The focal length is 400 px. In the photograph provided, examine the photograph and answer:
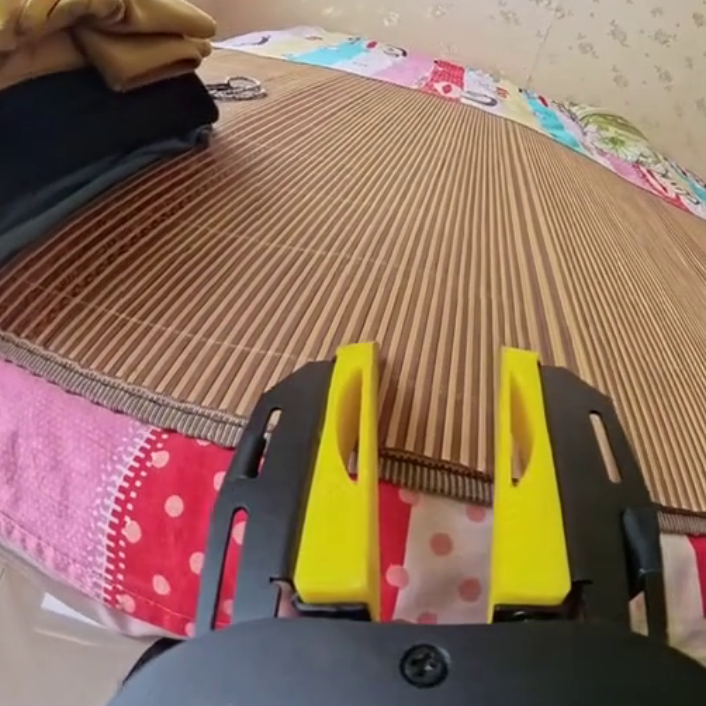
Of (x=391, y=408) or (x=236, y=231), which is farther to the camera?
(x=236, y=231)

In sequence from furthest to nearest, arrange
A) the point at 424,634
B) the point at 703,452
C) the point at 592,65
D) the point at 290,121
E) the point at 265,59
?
the point at 592,65, the point at 265,59, the point at 290,121, the point at 703,452, the point at 424,634

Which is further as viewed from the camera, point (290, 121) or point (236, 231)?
point (290, 121)

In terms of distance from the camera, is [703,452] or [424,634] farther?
[703,452]

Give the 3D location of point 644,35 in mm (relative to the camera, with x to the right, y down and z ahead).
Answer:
(1027, -1250, 933)

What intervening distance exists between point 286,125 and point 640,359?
468 mm

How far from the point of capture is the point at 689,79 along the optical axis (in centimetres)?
95.7

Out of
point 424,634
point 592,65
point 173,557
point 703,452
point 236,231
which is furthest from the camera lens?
point 592,65

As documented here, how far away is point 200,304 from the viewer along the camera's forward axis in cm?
22.2

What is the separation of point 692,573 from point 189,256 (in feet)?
1.139

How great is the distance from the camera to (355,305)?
0.769ft

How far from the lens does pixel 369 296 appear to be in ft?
0.798

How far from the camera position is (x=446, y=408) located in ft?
0.622

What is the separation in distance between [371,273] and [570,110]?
1483mm

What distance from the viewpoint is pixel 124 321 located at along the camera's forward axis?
8.14 inches

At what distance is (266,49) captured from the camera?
84.3cm

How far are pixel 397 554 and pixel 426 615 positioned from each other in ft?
0.085

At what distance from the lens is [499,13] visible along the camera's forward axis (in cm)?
109.4

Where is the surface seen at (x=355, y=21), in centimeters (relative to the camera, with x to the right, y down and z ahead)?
(-6.6, -131.0, 127.1)

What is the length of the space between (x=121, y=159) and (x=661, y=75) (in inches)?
71.04

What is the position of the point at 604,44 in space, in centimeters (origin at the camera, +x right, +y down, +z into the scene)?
(87.9, -120.8, 102.5)

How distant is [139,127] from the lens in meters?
0.302

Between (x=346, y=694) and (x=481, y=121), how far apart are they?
0.825 meters
